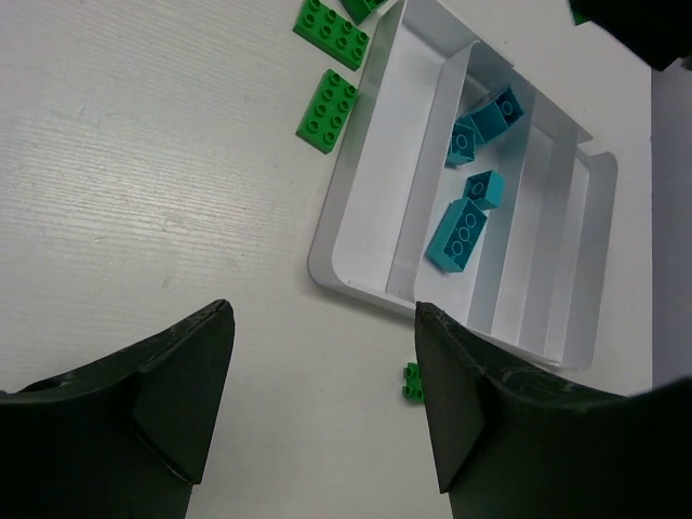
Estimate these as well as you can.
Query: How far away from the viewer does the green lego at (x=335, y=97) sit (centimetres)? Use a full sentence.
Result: Measured from the camera, the green lego at (x=335, y=97) is 35.1 cm away.
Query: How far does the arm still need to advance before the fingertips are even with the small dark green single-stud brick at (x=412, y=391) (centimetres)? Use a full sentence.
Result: Counting only the direction the gripper points, the small dark green single-stud brick at (x=412, y=391) is ahead of the jaw tips by 6.5 cm.
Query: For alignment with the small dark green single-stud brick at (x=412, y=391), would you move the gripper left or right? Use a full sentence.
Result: From the hand's current position, the small dark green single-stud brick at (x=412, y=391) is to the right.
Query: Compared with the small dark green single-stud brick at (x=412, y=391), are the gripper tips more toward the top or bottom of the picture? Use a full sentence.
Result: The gripper tips are nearer the top of the picture than the small dark green single-stud brick at (x=412, y=391).
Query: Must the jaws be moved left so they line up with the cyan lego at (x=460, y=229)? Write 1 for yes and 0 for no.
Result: 0
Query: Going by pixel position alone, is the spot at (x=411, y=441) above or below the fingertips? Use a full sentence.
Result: In the picture, the spot at (x=411, y=441) is below the fingertips.
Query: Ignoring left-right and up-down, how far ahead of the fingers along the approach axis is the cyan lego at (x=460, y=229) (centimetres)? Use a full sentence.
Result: The approach depth from the fingertips to the cyan lego at (x=460, y=229) is about 18.8 cm.
